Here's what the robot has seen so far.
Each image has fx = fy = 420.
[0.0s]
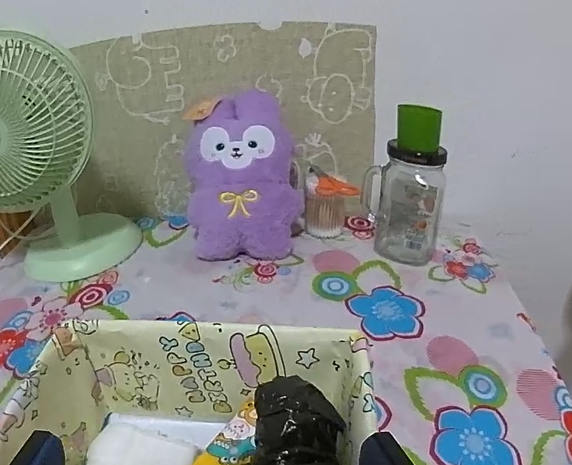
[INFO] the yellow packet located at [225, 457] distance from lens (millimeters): 199
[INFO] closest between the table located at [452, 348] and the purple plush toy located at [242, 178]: table
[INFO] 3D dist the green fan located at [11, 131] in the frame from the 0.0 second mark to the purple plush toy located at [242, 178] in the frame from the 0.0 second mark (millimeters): 262
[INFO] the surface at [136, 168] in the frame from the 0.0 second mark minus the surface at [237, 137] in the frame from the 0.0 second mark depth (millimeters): 99
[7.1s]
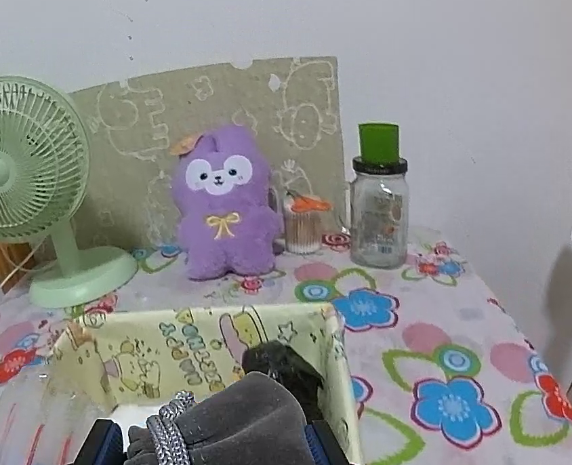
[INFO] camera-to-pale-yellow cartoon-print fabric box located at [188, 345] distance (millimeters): 288
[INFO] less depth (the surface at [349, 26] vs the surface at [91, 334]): surface at [91, 334]
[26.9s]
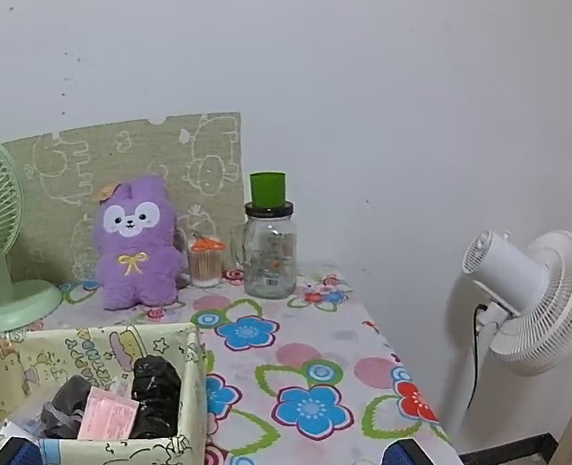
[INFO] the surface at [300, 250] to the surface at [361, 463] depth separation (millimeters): 462
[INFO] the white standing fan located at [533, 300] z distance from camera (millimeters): 663
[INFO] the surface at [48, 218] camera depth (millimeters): 675
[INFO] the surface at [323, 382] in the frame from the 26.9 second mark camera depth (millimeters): 433
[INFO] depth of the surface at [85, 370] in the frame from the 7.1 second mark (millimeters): 273
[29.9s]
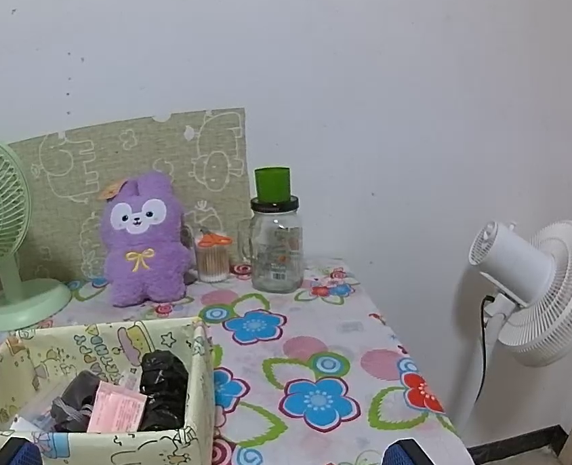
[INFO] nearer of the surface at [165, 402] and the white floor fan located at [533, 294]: surface at [165, 402]
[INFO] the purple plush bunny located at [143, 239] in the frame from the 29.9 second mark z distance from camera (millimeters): 611
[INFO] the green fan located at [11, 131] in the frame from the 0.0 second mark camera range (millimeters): 345
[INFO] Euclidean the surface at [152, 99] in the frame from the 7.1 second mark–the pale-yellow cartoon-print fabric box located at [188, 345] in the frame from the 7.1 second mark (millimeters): 449
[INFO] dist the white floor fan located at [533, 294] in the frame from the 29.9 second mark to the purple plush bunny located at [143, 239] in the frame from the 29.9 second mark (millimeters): 681
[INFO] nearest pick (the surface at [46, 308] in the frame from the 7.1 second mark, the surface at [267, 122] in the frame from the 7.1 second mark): surface at [46, 308] in the frame from the 7.1 second mark
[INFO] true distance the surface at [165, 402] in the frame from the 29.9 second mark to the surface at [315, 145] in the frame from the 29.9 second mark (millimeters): 545
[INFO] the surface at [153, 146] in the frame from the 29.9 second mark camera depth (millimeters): 691
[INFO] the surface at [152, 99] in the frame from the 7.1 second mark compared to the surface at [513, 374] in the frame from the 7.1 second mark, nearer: surface at [513, 374] in the frame from the 7.1 second mark
